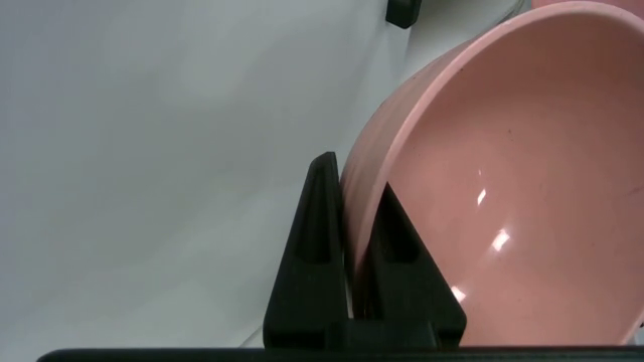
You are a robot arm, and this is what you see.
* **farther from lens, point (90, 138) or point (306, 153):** Point (306, 153).
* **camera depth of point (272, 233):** 33.2 cm.
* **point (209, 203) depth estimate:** 23.2 cm.
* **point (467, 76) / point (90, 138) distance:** 16.3 cm.
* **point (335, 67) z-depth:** 24.6 cm.
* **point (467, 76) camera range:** 12.5 cm.
